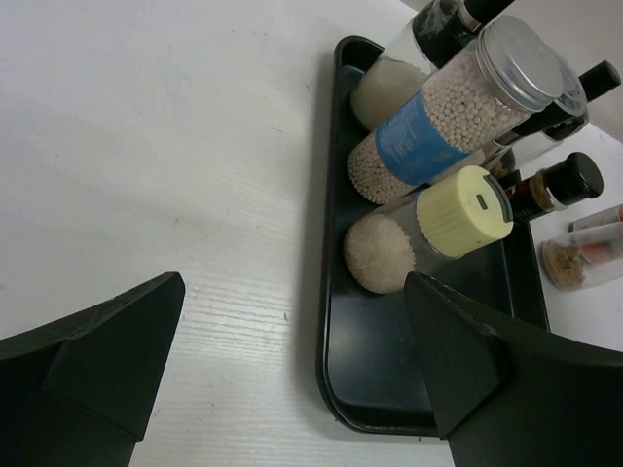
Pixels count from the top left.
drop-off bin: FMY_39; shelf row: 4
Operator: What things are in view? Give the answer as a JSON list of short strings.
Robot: ["black tray", "clear jar with a blue label", "clear container with a pale yellow lid", "bottles with black caps", "clear container outside the tray", "white tabletop", "black gripper fingers"]
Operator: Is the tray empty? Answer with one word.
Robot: No
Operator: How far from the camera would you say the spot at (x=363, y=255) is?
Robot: I'd say 27 centimeters.
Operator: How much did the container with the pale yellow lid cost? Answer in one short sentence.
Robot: I can't tell its price from the photo.
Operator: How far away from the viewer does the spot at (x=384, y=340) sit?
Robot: Roughly 28 centimeters.
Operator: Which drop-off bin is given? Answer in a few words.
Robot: Bin FMY_39
